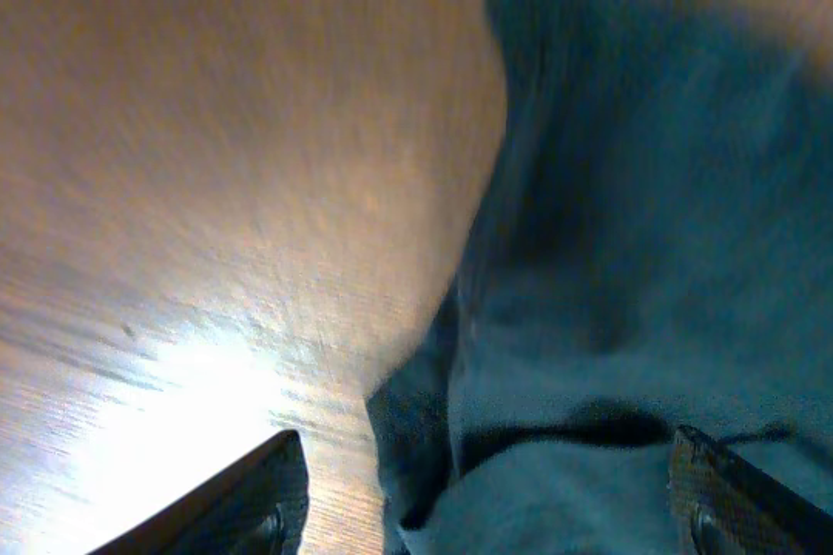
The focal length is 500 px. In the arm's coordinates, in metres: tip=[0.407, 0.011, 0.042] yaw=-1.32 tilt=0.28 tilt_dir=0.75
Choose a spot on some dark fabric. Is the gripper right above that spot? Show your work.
Dark fabric: pixel (722, 272)
Going straight down, the gripper lands at: (513, 357)
Gap right in the picture ≈ 0.055 m
Gap up in the picture ≈ 0.027 m
Picture right, in the arm's axes = (cos(yaw), sin(yaw)) = (cos(-1.32), sin(-1.32)) = (0.248, -0.969)
Picture up, in the arm's axes = (-sin(yaw), cos(yaw)) = (0.969, 0.248)
Move = gap right × picture right + gap up × picture up = 0.055 × (0.248, -0.969) + 0.027 × (0.969, 0.248) = (0.040, -0.047) m
Goal = tip + move = (0.407, 0.011) + (0.040, -0.047) = (0.447, -0.036) m
Distance to move = √(0.040² + (-0.047)²) = 0.062 m
Lined up (within 0.02 m)? 0.062 ≥ 0.02, so no
